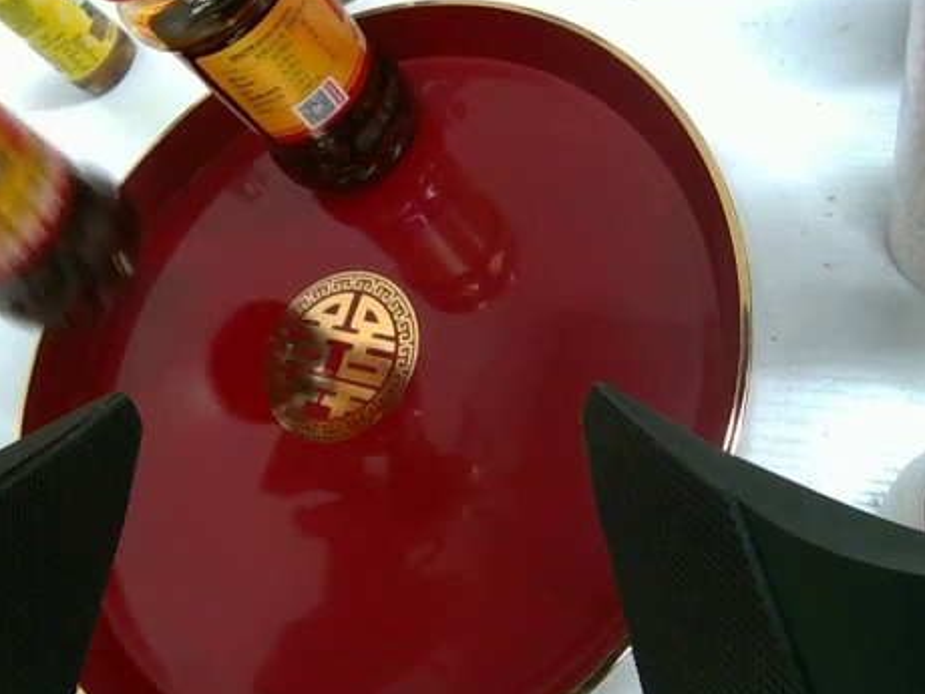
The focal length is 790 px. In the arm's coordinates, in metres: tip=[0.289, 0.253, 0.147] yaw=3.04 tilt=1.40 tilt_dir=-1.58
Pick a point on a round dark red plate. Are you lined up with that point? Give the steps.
Round dark red plate: pixel (385, 602)
Going straight down, the gripper lands at: (560, 533)
Error right in the image ≈ -0.062 m
Error up in the image ≈ -0.015 m
Image right, in the arm's axes = (cos(yaw), sin(yaw)) = (cos(3.04), sin(3.04)) = (-0.995, 0.101)
Image up, in the arm's axes = (-sin(yaw), cos(yaw)) = (-0.101, -0.995)
Move = error right × image right + error up × image up = -0.062 × (-0.995, 0.101) + (-0.015) × (-0.101, -0.995) = (0.063, 0.009) m
Target = tip + move = (0.289, 0.253) + (0.063, 0.009) = (0.352, 0.262) m
Distance to move = √(0.063² + 0.009²) = 0.064 m
Lined up (within 0.02 m)? 0.064 ≥ 0.02, so no
